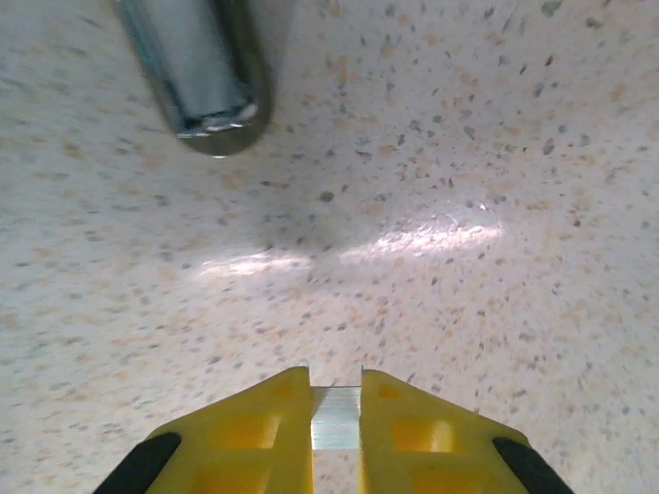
what's the gap in depth from the stapler at column 211, row 77 to the spot at pixel column 5, row 219
Round it.
3 cm
Depth to the spot at pixel column 162, row 358, please. Round it.
14 cm
Distance, the stapler at column 211, row 77 to the spot at pixel column 162, row 358? Round it.
10 cm
how far away is the spot at pixel column 160, row 263 from the camera in this shot
Round it.
12 cm
Tell me the distance from the viewpoint to the spot at pixel column 269, row 288. Round it.
13 cm
For the log: distance between the spot at pixel column 642, row 302 and the spot at pixel column 559, row 424? Round it.
6 cm
Ranking the spot at pixel column 559, row 424 and the spot at pixel column 642, row 302 by distance from the camera, which comes out farther?
the spot at pixel column 559, row 424
What is the depth value of the spot at pixel column 400, row 119? Round it.
10 cm
